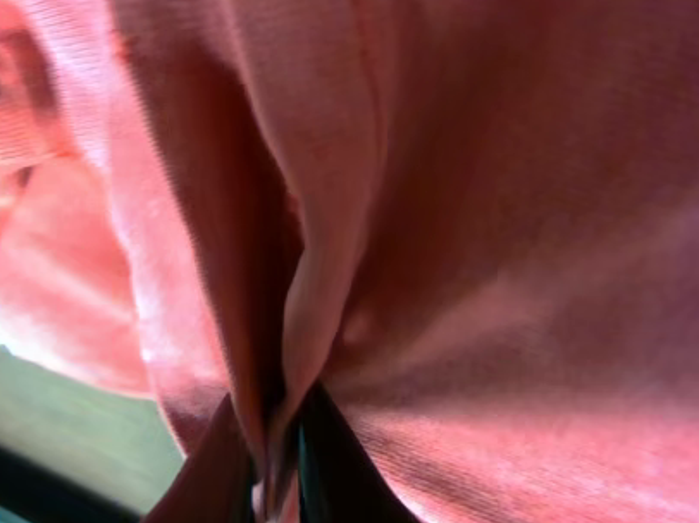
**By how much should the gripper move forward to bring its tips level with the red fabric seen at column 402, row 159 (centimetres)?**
1.5cm ahead.

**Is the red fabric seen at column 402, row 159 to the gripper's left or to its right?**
Right, I think.

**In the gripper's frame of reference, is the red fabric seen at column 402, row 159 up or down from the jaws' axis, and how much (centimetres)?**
Move the gripper 4.3cm up.

